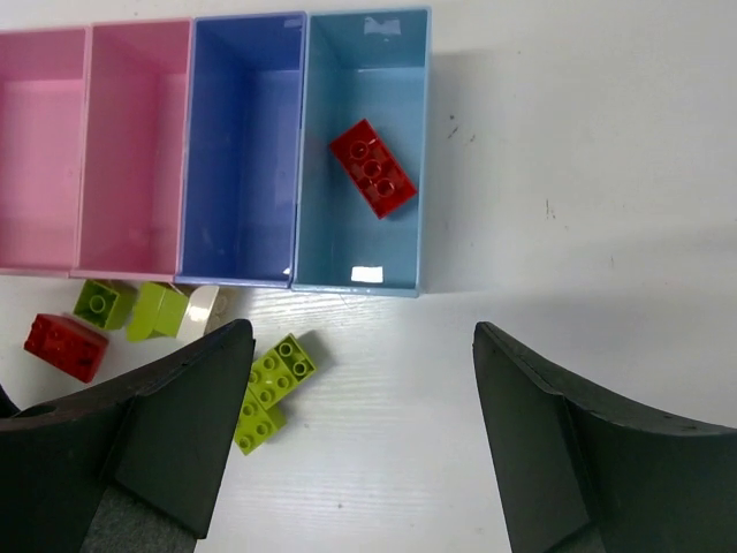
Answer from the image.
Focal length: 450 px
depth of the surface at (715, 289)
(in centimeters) 29.2 cm.
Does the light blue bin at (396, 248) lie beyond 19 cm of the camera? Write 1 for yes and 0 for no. 1
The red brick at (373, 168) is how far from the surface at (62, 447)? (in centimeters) 27.1 cm.
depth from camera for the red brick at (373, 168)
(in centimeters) 31.1 cm.
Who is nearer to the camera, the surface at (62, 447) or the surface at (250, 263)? The surface at (62, 447).
